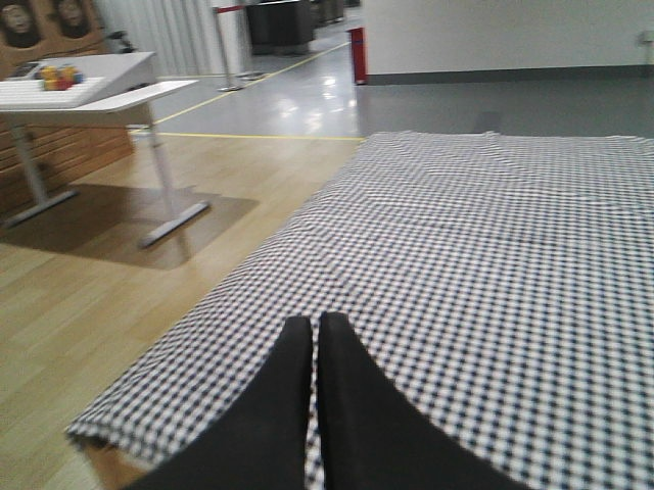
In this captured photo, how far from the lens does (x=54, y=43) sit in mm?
3223

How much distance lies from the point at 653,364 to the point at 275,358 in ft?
2.618

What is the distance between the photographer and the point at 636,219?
42.46 inches

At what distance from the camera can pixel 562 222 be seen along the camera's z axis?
110.9cm

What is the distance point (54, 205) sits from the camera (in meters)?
3.020

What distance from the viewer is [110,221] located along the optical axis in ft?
8.924

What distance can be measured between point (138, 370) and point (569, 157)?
1252mm

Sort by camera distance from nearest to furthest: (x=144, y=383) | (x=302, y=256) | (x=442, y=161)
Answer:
(x=144, y=383)
(x=302, y=256)
(x=442, y=161)

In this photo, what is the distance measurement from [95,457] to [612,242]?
1009 mm

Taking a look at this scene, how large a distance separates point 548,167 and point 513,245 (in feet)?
1.544

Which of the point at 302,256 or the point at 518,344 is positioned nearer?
the point at 518,344

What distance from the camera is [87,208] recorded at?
9.591ft

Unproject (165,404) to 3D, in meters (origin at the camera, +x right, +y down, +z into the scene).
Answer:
(-0.222, 0.270, 0.756)

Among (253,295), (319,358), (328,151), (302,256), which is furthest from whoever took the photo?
(328,151)

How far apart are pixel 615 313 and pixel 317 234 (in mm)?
614

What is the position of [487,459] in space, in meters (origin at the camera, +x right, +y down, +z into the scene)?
(0.205, 0.281, 0.605)

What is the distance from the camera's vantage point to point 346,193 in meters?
1.401

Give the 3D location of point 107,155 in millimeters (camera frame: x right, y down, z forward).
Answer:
(-1489, -490, 3664)

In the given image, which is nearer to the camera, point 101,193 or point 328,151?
point 101,193

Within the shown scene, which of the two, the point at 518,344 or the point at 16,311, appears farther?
the point at 16,311

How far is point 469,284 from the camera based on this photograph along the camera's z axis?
3.060ft

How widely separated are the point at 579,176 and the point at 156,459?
1184 millimetres

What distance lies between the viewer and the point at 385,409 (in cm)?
7.7
